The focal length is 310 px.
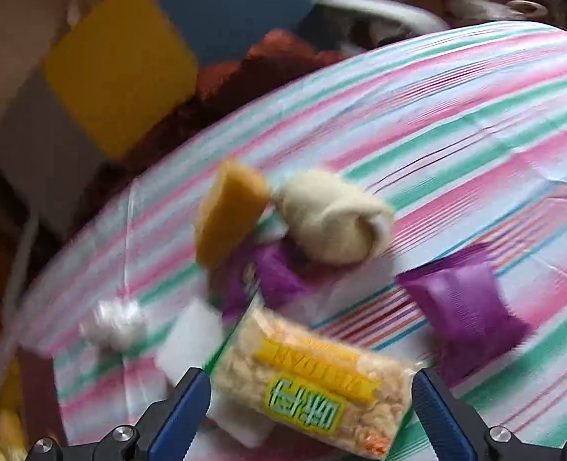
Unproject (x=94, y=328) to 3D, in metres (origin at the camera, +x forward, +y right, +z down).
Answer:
(0.219, -0.167, 0.076)

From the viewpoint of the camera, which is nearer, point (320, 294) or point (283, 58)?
point (320, 294)

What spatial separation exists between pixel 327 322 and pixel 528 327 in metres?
0.117

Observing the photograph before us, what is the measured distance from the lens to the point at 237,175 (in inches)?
7.41

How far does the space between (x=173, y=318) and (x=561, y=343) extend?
269 millimetres

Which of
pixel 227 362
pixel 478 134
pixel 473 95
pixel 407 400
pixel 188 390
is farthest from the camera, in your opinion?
pixel 473 95

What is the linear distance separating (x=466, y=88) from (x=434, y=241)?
191mm

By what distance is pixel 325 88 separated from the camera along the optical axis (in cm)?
33.1

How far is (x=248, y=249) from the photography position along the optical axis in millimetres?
205

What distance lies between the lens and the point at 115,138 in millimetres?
806

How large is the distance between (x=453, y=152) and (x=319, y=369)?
190mm

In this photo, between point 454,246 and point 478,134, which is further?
point 478,134

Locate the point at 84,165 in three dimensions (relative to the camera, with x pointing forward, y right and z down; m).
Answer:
(0.823, -0.638, -0.238)

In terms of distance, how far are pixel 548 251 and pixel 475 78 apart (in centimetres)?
21.5

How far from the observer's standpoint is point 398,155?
227 mm

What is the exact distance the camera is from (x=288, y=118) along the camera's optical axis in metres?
0.320

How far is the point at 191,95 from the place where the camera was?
2.600ft

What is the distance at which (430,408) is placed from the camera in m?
0.080

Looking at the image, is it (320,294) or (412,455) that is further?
(320,294)

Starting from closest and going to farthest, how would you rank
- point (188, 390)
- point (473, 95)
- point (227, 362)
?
1. point (188, 390)
2. point (227, 362)
3. point (473, 95)

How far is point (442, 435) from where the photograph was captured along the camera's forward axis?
6.7 cm

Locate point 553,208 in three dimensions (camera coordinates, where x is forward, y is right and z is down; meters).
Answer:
(0.147, 0.180, -0.026)

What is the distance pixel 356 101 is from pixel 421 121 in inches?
3.11
